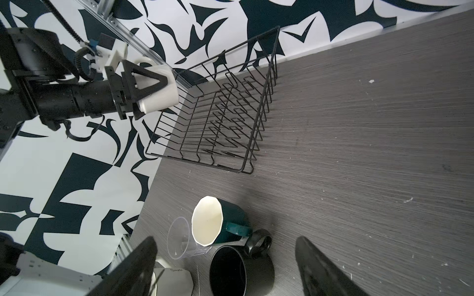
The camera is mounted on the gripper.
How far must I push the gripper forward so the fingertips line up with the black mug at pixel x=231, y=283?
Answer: 11 cm.
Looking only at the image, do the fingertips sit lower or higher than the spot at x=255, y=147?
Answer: Lower.
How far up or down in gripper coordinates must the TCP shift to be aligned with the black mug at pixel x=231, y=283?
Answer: Down: 26 cm.
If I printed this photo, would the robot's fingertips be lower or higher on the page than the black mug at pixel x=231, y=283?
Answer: Higher.
